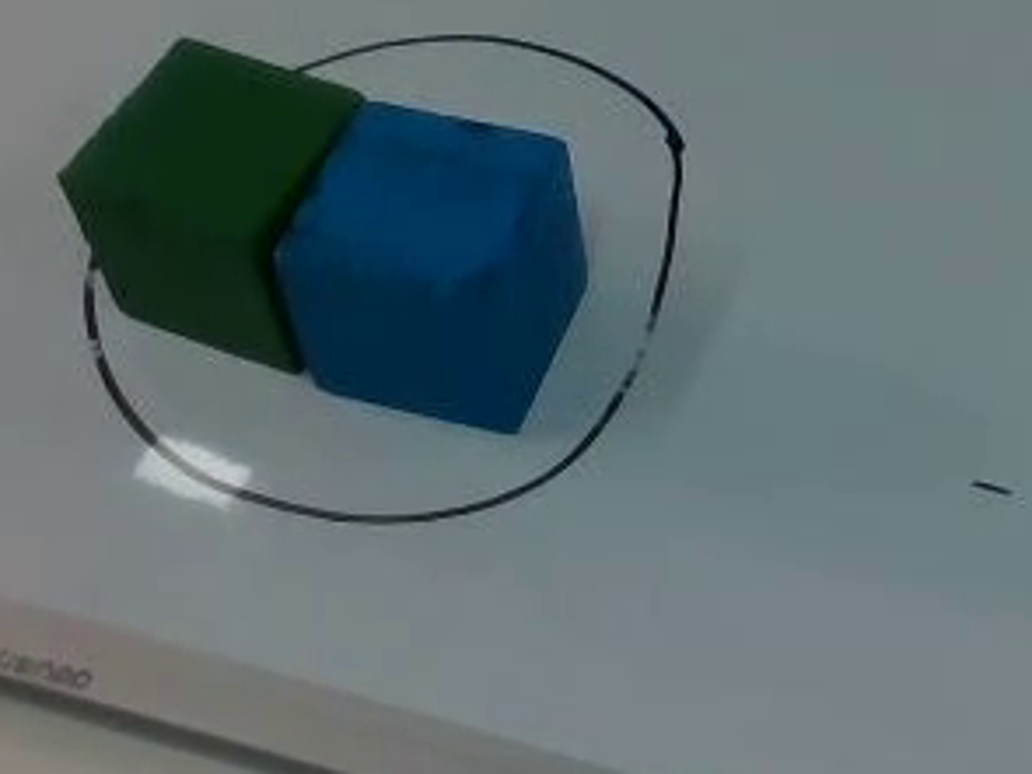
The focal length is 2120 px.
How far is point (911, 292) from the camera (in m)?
0.513
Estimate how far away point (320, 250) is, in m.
0.457
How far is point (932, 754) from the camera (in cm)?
43.2
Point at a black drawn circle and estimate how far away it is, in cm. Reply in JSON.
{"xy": [676, 145], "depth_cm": 54.8}
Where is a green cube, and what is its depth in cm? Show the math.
Pixel: (187, 187)
Edges: (163, 326), (242, 57)
Apparent size = √((242 − 163)² + (326 − 57)²) = 280 px
Physical size ≈ 6.5 cm
Depth = focal length × physical size / apparent size = 2120 × 6.5 / 280 = 49.2 cm
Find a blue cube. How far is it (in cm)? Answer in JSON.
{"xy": [435, 250], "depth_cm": 45.4}
